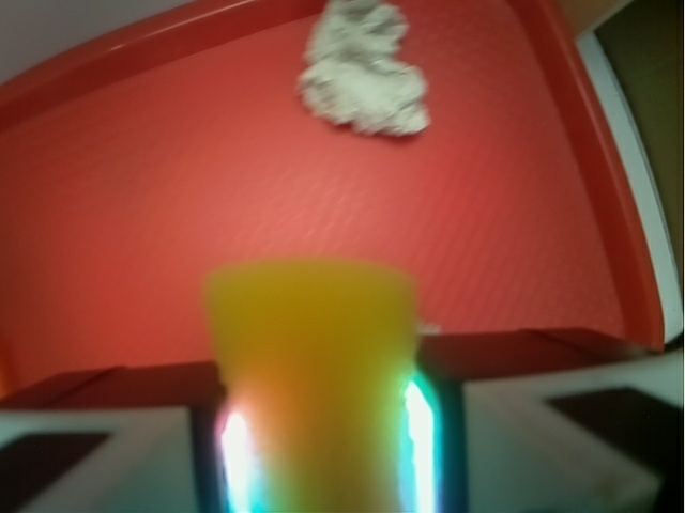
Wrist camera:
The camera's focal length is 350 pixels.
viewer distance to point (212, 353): 19.5 cm.
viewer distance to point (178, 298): 19.5 cm.
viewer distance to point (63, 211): 19.4 cm.
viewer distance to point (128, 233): 19.5 cm.
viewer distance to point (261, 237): 19.6 cm.
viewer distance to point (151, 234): 19.5 cm.
